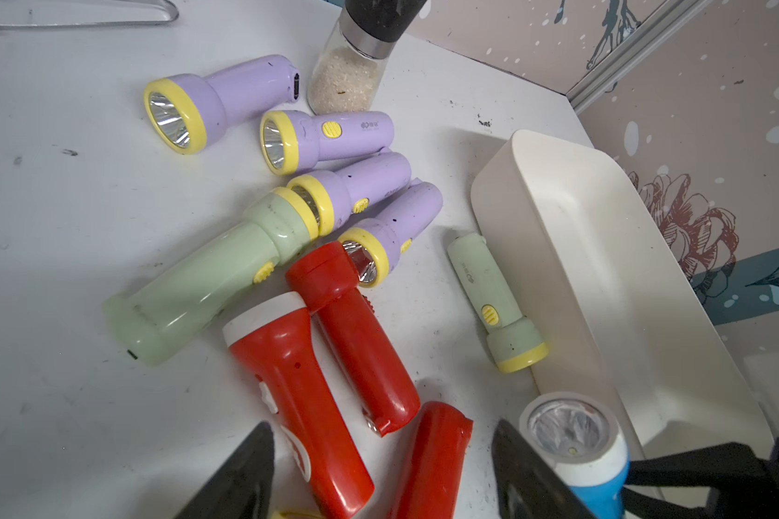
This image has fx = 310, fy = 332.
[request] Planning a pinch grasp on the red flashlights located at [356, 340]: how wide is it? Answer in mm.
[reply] 35 millimeters
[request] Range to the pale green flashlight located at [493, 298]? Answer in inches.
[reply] 11.0 inches
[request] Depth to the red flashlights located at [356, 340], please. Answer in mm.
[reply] 202 millimeters
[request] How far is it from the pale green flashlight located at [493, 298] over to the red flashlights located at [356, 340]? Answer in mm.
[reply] 140 millimeters
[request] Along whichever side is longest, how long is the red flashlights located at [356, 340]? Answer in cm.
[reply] 11.9 centimeters
